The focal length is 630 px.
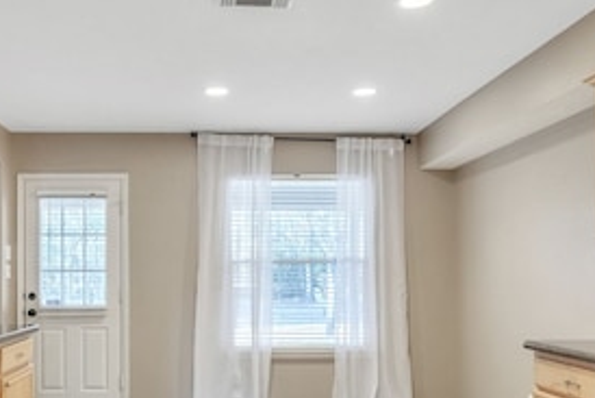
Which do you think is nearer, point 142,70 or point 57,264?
point 142,70

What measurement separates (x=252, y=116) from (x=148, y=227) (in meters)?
1.33

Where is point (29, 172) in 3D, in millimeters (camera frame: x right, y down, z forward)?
(-2325, -221, 5228)

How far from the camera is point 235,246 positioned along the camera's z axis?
17.4ft

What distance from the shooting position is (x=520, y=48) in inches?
146

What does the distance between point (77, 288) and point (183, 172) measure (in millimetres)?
1355

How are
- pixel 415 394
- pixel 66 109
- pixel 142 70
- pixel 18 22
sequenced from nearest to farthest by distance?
pixel 18 22
pixel 142 70
pixel 66 109
pixel 415 394

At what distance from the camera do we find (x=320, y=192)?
5.57 meters

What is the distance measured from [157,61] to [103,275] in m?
2.30

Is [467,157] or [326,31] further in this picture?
[467,157]

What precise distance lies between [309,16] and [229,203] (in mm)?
2428

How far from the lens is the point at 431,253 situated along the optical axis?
5668 millimetres

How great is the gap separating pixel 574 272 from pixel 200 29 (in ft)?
8.49

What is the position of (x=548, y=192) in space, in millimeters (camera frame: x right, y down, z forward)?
(1573, -15, 4303)

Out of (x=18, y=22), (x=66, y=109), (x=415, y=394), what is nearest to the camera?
(x=18, y=22)

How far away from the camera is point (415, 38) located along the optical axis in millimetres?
3487

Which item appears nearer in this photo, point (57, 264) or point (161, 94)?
point (161, 94)

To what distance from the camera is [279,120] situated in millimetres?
5084

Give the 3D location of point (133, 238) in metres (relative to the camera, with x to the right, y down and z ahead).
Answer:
(-1.43, 0.34, 5.29)

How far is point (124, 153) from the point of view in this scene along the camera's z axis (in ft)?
17.6

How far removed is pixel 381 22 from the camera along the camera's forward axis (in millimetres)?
3257

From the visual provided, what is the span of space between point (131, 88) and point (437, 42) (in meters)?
1.90

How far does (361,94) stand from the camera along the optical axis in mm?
4451
